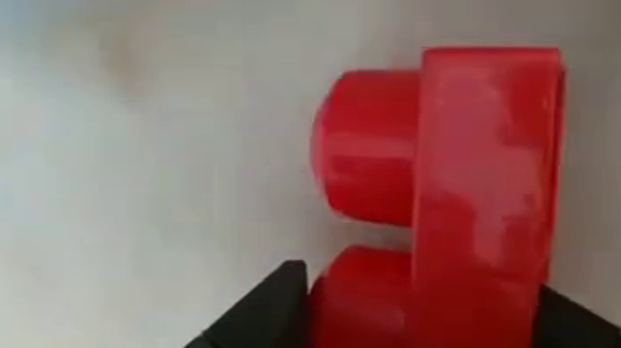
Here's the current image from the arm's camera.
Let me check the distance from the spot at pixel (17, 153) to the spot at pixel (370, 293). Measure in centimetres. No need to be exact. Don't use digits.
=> Eight centimetres.
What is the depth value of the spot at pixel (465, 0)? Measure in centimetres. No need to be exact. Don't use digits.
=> Ten centimetres.
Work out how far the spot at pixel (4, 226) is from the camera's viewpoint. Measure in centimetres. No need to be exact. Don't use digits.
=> Twelve centimetres.
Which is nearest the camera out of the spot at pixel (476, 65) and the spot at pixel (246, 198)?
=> The spot at pixel (476, 65).
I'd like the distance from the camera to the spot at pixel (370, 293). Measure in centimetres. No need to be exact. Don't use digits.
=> Nine centimetres.
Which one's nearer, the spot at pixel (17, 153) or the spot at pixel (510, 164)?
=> The spot at pixel (510, 164).
